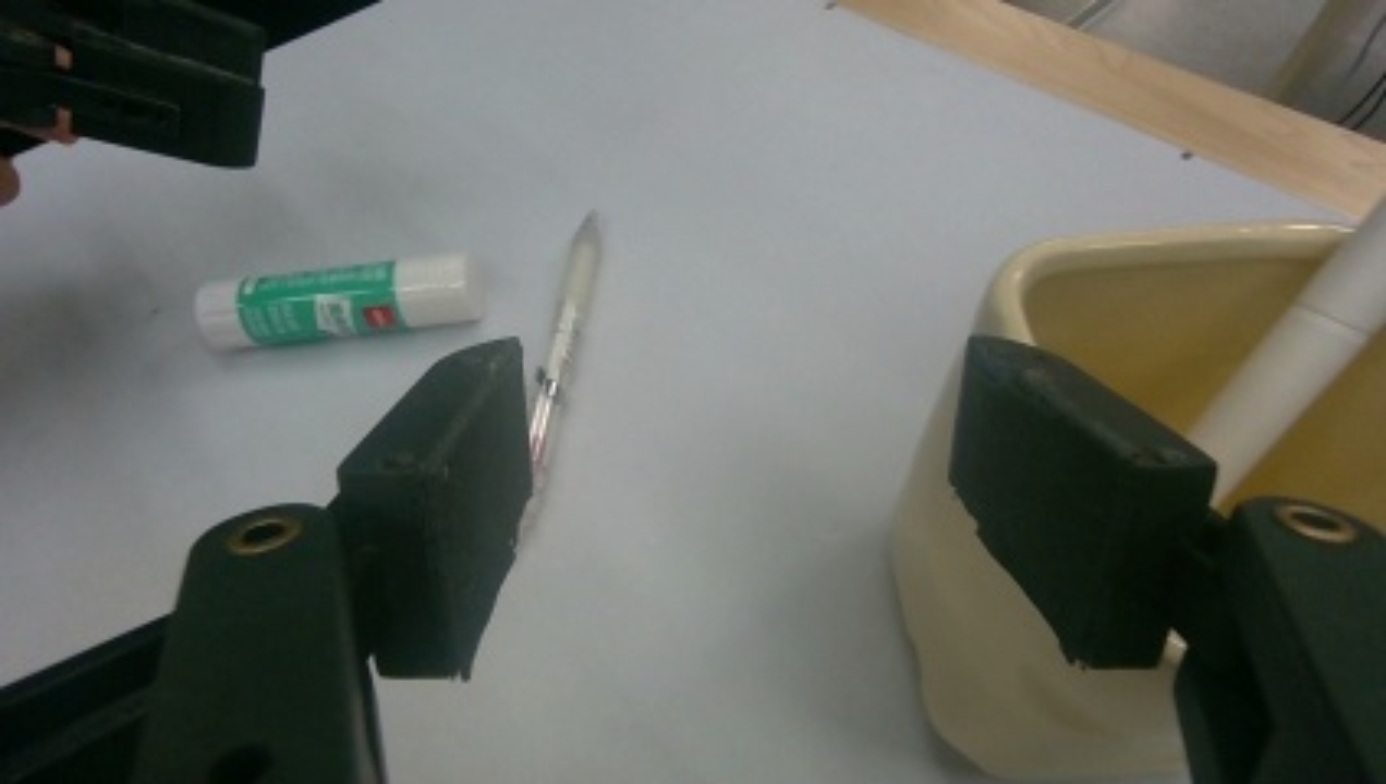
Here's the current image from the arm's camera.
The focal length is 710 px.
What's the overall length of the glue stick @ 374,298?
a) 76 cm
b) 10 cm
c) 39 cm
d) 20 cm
b
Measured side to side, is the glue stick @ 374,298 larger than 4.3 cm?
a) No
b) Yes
a
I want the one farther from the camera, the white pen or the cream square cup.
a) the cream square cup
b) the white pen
b
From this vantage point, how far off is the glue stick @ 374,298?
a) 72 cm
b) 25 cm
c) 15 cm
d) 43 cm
b
